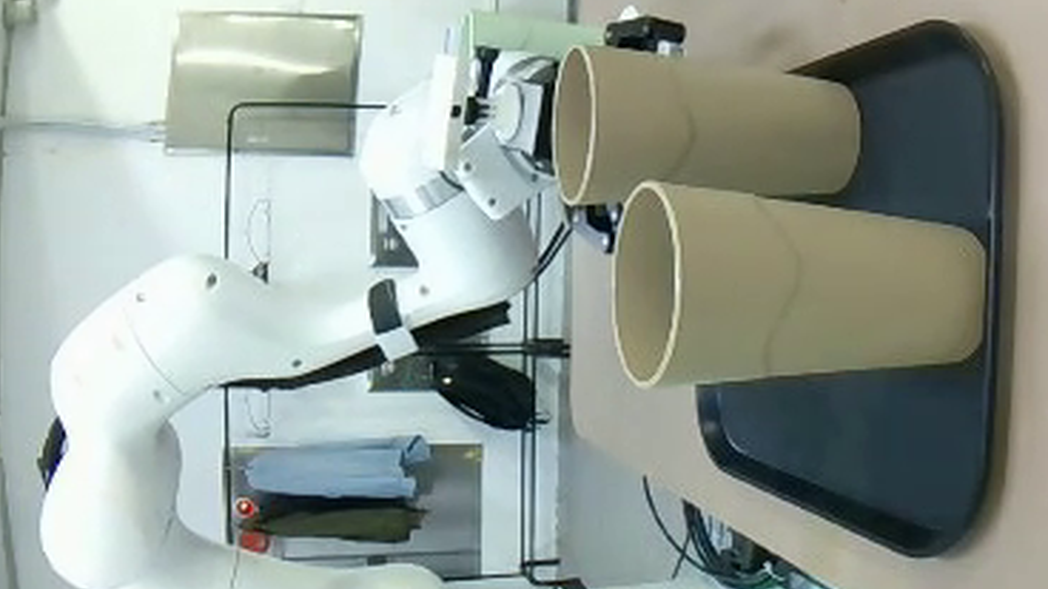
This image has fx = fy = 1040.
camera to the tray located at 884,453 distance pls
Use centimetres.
around 54.3 cm
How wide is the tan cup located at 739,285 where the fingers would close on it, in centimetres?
around 7.2 cm
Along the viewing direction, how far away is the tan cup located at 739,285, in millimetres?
around 398 mm
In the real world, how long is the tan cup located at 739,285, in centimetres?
around 16.7 cm
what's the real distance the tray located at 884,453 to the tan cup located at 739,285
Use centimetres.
around 18.6 cm
